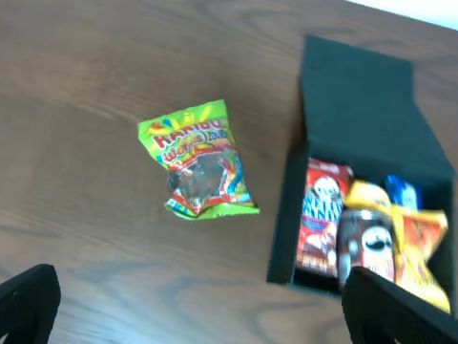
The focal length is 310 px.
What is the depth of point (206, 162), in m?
0.41
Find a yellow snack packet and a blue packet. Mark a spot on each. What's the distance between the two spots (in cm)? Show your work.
Yellow snack packet: at (366, 196), depth ~ 40.0 cm
Blue packet: at (403, 192), depth ~ 41.8 cm
Gap in the image plane ~ 5.9 cm
Depth gap = 41.8 - 40.0 = 1.8 cm
Straight-line distance = sqrt(gap in the image plane**2 + depth gap**2) = sqrt(5.9**2 + 1.8**2) = 6.2 cm
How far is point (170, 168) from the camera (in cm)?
41.3
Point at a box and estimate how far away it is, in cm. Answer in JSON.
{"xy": [366, 128], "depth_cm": 42.7}
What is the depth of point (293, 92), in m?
0.50
